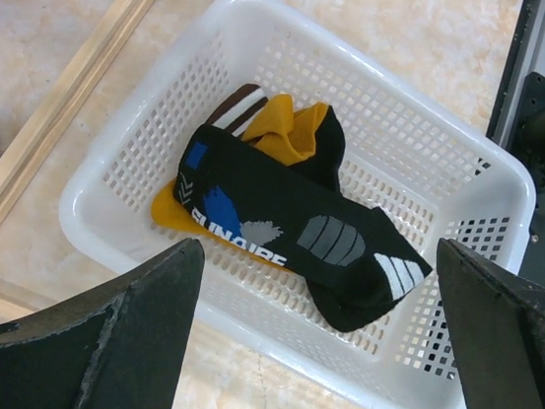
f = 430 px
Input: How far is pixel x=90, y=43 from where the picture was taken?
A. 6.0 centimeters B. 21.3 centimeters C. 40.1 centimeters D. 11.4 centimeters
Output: C.
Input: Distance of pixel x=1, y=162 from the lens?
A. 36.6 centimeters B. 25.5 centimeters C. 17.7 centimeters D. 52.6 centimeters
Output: A.
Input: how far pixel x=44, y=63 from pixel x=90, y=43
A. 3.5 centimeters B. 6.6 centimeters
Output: B.
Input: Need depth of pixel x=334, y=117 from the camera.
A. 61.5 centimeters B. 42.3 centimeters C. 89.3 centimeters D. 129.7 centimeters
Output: B.
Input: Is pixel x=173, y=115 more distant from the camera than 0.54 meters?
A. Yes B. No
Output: B.
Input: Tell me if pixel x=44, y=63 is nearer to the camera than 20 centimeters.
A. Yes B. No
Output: B.
